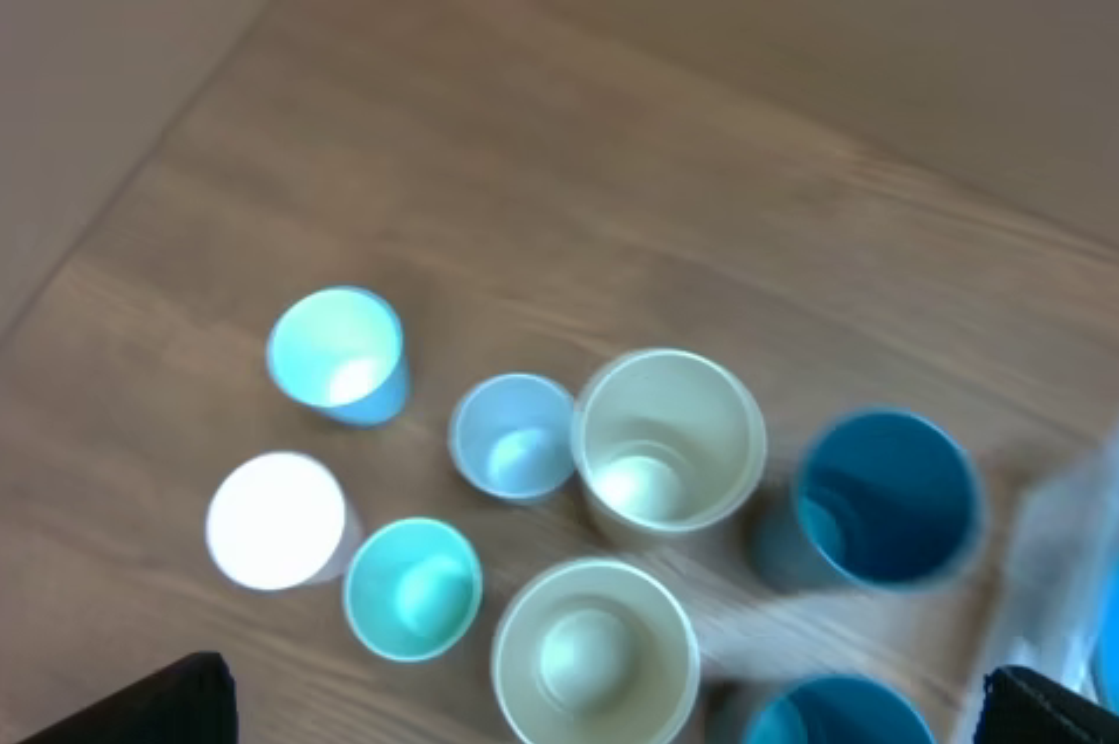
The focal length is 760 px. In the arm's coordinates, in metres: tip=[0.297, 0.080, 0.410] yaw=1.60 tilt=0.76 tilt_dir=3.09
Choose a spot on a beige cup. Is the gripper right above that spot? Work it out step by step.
Beige cup: at (593, 646)
Where the gripper would land: (564, 666)
Gap right in the picture ≈ 0.018 m
Gap up in the picture ≈ 0.012 m
Picture right, in the arm's axes = (cos(yaw), sin(yaw)) = (cos(1.60), sin(1.60)) = (-0.029, 1.000)
Picture up, in the arm's axes = (-sin(yaw), cos(yaw)) = (-1.000, -0.029)
Move = gap right · picture right + gap up · picture up = 0.018 · (-0.029, 1.000) + 0.012 · (-1.000, -0.029) = (-0.013, 0.018) m
Target = tip + move = (0.297, 0.080) + (-0.013, 0.018) = (0.284, 0.098) m
Distance to move = √((-0.013)² + 0.018²) = 0.022 m
Lined up (within 0.02 m)? 0.022 ≥ 0.02, so no
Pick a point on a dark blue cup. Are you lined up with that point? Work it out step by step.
Dark blue cup: at (874, 518)
Where the gripper would land: (564, 666)
Gap right in the picture ≈ 0.187 m
Gap up in the picture ≈ 0.089 m
Picture right, in the arm's axes = (cos(yaw), sin(yaw)) = (cos(1.60), sin(1.60)) = (-0.029, 1.000)
Picture up, in the arm's axes = (-sin(yaw), cos(yaw)) = (-1.000, -0.029)
Move = gap right · picture right + gap up · picture up = 0.187 · (-0.029, 1.000) + 0.089 · (-1.000, -0.029) = (-0.094, 0.184) m
Target = tip + move = (0.297, 0.080) + (-0.094, 0.184) = (0.203, 0.264) m
Distance to move = √((-0.094)² + 0.184²) = 0.207 m
Lined up (within 0.02 m)? 0.207 ≥ 0.02, so no
